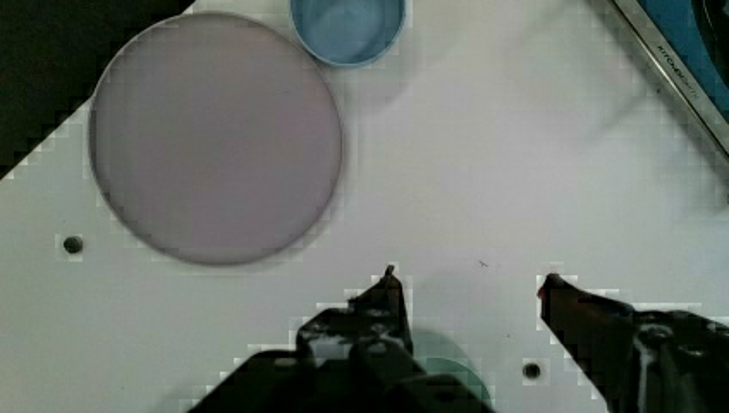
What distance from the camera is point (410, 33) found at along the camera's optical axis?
53.9cm

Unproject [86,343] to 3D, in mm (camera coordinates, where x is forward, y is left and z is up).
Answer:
(540, 289, -145)

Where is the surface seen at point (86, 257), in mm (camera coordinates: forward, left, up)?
(542, 290, -58)

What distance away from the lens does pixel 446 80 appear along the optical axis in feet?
1.775

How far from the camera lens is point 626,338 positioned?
0.423 ft

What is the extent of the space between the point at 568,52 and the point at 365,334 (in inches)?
19.88

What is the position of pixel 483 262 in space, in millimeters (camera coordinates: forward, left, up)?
(536, -113, -63)

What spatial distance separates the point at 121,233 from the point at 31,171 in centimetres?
11.2

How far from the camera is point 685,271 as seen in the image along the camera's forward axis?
53.2cm

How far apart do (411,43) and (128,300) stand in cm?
38.8

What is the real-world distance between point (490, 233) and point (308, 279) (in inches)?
7.50

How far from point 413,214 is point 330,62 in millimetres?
170

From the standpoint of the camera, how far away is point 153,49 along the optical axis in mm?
511

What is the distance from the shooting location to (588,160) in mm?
539

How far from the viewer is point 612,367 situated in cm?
13.6

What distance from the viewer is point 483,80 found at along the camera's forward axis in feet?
1.782

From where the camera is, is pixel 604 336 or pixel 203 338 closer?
pixel 604 336

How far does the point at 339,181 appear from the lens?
538 mm

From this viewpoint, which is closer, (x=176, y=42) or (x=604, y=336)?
(x=604, y=336)

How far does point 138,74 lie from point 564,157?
1.402ft
